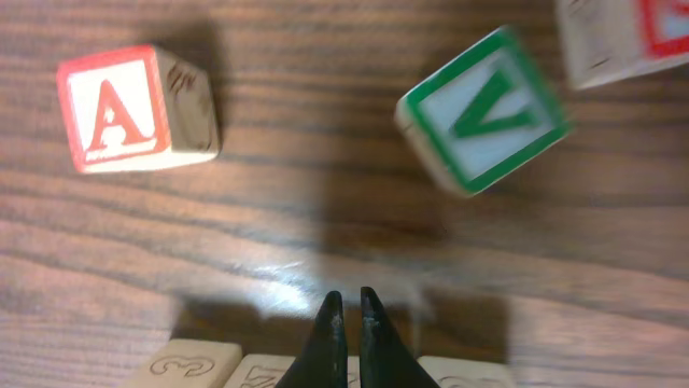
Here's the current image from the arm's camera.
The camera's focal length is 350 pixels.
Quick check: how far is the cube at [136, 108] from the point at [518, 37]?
about 11.4 centimeters
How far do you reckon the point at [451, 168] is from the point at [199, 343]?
about 10.8 centimeters
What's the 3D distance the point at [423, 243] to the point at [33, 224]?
about 14.7 centimeters
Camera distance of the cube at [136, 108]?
about 9.3 centimeters
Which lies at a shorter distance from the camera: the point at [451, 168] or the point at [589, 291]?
the point at [451, 168]
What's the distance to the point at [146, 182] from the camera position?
about 12.7 centimeters
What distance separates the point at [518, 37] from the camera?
about 10.8 centimeters
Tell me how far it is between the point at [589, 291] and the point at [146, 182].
about 15.5 centimeters
